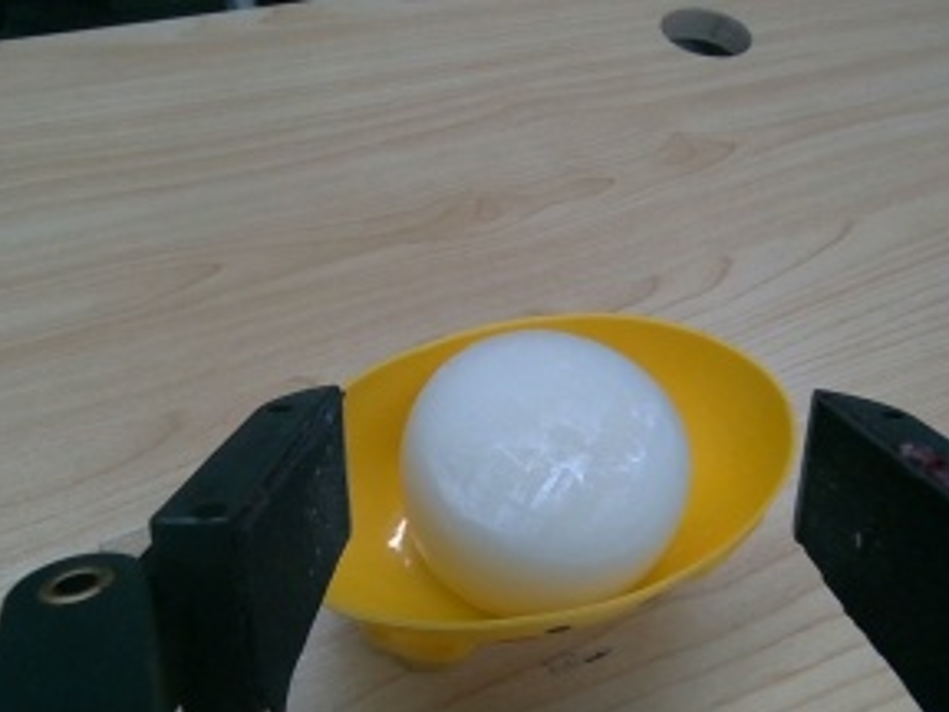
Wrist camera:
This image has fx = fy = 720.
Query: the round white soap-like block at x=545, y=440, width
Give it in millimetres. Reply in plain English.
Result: The round white soap-like block at x=545, y=440 has a width of 62 millimetres.
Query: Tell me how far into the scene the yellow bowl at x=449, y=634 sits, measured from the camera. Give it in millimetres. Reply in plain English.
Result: From the lens, the yellow bowl at x=449, y=634 is about 141 millimetres away.
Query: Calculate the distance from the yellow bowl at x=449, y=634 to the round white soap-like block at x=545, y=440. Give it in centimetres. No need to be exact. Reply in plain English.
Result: The real-world distance between the yellow bowl at x=449, y=634 and the round white soap-like block at x=545, y=440 is approximately 4 centimetres.
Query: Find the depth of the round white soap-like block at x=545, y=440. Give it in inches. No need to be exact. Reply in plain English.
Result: Relative to the camera, the round white soap-like block at x=545, y=440 sits at a depth of 6 inches.
